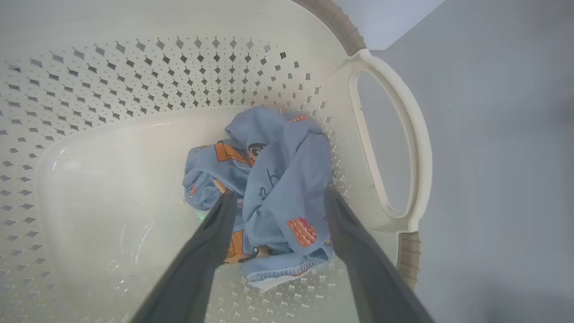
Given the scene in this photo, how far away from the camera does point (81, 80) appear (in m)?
0.155

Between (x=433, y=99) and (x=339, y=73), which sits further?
(x=433, y=99)

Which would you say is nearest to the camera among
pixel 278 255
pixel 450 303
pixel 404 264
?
pixel 404 264

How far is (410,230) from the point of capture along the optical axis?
13.2 cm

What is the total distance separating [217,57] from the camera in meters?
0.174

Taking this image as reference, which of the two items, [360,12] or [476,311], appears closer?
[360,12]

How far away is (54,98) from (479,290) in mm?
559

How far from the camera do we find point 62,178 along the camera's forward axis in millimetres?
203

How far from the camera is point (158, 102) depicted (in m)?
0.212

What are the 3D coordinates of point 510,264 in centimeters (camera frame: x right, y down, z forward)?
(37.7, 18.3, 34.8)

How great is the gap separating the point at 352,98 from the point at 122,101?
7.63 inches

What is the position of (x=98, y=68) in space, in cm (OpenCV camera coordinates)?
(-13.0, -6.0, 15.1)

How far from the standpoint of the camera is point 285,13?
139mm

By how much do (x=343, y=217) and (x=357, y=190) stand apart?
0.085 meters

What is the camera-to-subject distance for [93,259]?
0.679ft

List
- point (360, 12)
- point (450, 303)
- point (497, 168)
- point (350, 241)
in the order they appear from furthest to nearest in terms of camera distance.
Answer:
point (497, 168) > point (450, 303) > point (360, 12) > point (350, 241)

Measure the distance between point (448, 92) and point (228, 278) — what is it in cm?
42.1

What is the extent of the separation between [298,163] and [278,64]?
0.085 metres

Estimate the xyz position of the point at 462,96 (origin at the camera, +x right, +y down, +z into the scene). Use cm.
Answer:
(30.2, -9.9, 36.7)

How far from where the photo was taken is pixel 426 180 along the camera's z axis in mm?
121

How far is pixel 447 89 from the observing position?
0.359 metres

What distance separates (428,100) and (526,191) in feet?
0.849

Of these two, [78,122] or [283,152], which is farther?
[78,122]
